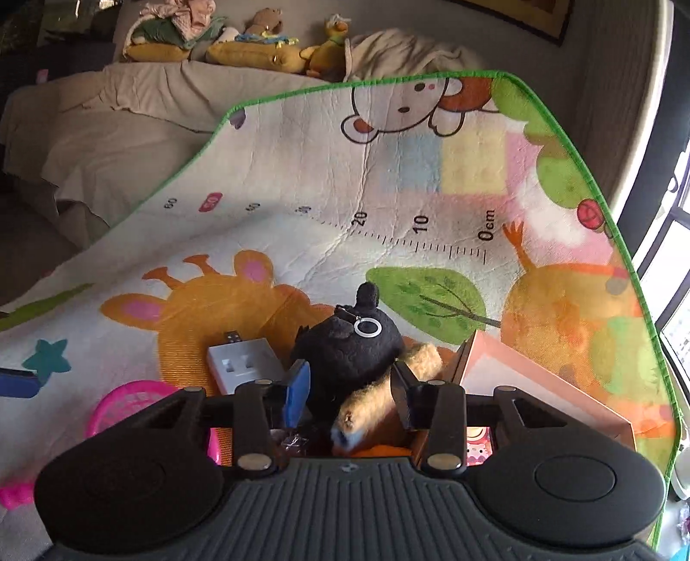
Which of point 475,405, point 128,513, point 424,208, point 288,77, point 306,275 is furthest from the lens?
point 288,77

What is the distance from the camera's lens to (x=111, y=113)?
100.7 cm

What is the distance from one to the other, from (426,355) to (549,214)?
304 mm

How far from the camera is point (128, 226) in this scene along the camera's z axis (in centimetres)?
53.7

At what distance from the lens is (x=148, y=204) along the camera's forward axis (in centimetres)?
57.1

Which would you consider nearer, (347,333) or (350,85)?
(347,333)

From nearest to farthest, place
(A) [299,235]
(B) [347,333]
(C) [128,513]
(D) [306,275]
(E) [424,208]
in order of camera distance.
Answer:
(C) [128,513] < (B) [347,333] < (D) [306,275] < (A) [299,235] < (E) [424,208]

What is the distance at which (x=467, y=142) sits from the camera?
0.41m

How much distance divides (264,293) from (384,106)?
38.7 centimetres

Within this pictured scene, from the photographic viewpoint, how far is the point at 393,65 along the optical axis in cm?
79.3

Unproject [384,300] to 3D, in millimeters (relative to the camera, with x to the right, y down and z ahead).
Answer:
(39, 9, 358)

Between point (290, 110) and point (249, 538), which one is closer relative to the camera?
point (249, 538)

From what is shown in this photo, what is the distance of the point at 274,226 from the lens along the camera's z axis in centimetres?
42.1

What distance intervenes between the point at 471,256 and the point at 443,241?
0.151 feet

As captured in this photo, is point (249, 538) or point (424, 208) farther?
point (424, 208)

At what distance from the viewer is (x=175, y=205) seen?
1.872 feet

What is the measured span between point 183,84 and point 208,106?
0.729 feet

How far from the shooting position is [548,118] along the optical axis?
341mm

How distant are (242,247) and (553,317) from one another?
1.303 feet

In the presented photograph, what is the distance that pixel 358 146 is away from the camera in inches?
19.87

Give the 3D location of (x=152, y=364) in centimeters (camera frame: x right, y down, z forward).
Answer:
(-14.0, 5.1, 19.4)

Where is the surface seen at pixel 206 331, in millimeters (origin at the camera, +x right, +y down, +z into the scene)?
(-114, 31, 237)

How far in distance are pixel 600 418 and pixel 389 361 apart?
0.21 meters
